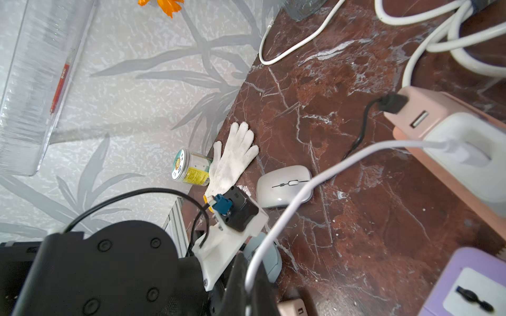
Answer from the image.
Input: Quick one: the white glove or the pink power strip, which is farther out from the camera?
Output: the white glove
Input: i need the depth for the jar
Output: 0.450 m
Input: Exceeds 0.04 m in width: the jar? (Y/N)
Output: Y
